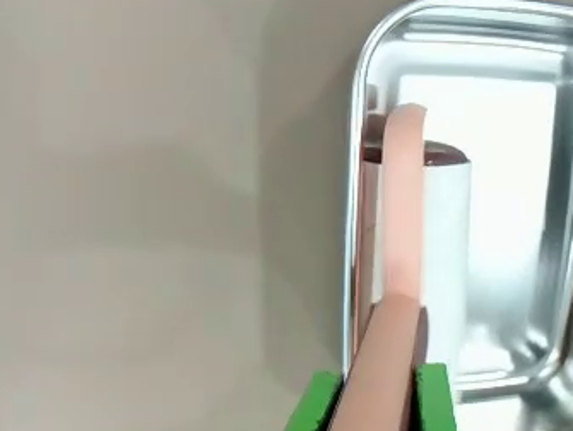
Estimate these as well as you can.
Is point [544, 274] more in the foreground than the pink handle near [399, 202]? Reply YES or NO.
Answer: NO
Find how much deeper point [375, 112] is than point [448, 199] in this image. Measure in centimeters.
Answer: 4.3 centimetres
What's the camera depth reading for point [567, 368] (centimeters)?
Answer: 26.7 centimetres
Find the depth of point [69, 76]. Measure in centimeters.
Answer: 23.2 centimetres
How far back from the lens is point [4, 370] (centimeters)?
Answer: 26.4 centimetres
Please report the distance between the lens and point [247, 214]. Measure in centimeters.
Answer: 25.3 centimetres
